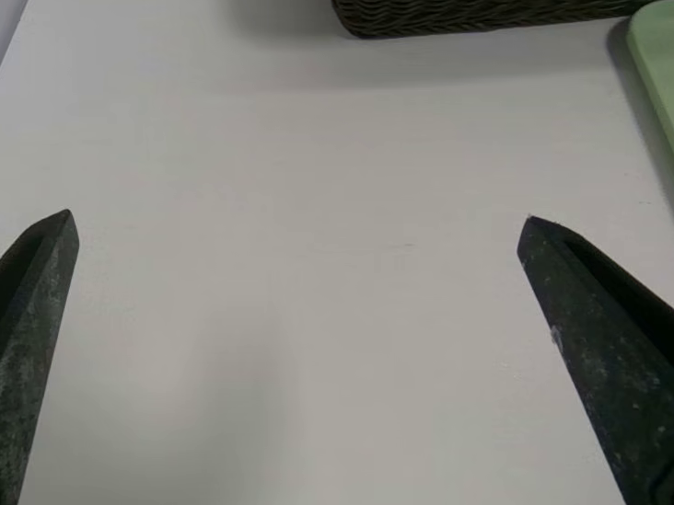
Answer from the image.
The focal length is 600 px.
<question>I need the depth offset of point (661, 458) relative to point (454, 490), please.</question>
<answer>About -0.168 metres</answer>
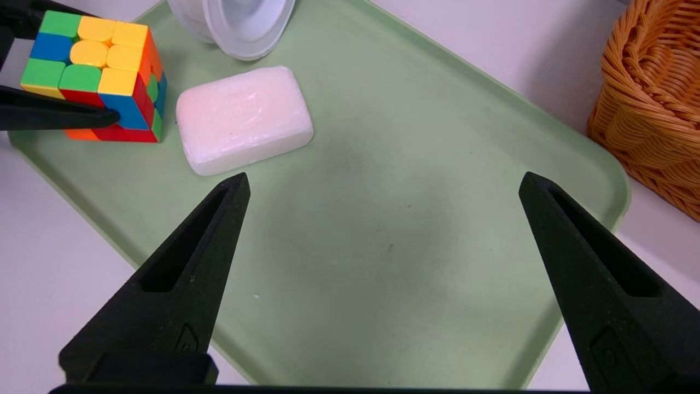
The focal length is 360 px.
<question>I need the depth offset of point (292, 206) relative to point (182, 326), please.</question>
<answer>About 0.177 metres</answer>
